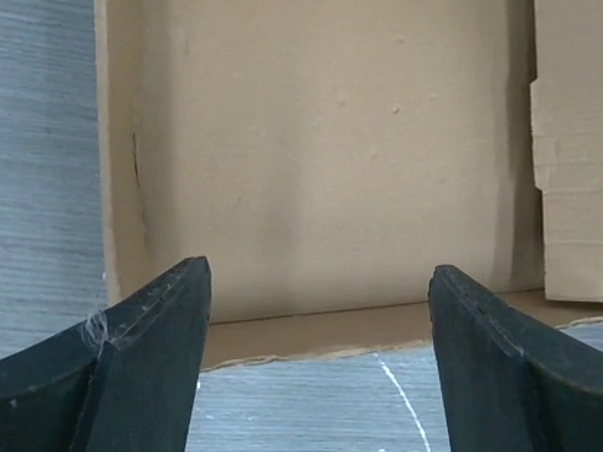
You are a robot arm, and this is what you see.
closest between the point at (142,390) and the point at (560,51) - the point at (142,390)
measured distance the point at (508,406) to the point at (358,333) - 0.186 m
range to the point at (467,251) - 0.318 m
